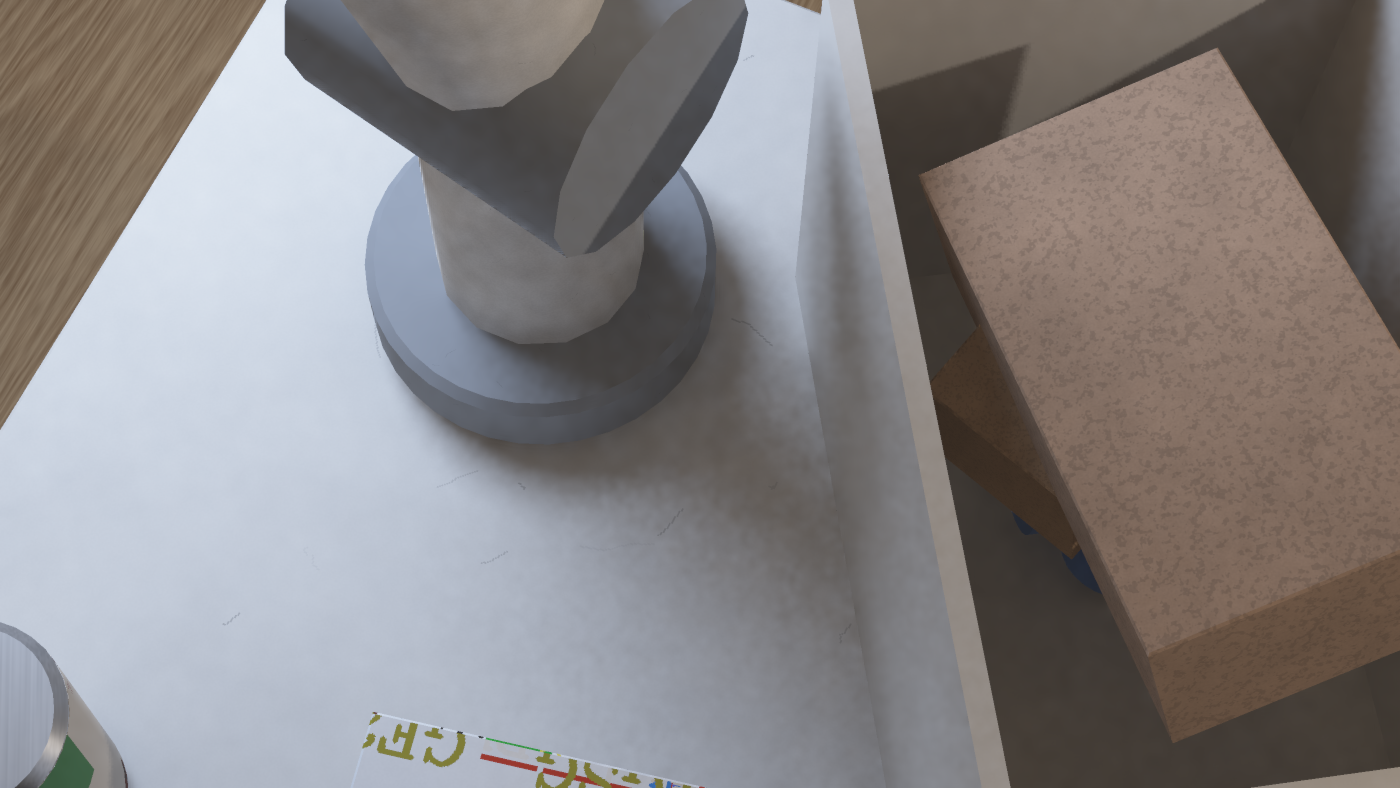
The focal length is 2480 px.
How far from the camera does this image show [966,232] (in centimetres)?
81.2

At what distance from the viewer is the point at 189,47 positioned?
2016 millimetres

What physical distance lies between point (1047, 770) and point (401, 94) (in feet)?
1.172

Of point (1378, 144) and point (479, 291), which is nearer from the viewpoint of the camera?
point (1378, 144)

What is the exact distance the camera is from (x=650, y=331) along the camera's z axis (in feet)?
3.227

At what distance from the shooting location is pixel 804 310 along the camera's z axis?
1015 millimetres

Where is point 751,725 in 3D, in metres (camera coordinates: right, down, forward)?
(0.020, 0.127, 0.954)

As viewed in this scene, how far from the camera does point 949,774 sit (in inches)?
30.64

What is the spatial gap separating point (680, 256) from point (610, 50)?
218mm

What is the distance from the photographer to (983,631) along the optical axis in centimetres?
96.7

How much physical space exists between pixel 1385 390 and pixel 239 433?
1.545 feet

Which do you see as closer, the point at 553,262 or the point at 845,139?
the point at 845,139

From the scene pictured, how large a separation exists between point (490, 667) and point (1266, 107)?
0.366 metres

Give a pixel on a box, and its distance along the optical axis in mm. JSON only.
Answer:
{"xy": [1192, 385], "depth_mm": 758}

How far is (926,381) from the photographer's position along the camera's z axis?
30.40 inches

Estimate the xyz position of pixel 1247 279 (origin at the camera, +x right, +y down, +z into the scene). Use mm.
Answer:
(171, -36, 773)

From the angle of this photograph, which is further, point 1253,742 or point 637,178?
point 1253,742

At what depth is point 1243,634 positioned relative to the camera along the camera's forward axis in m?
0.721
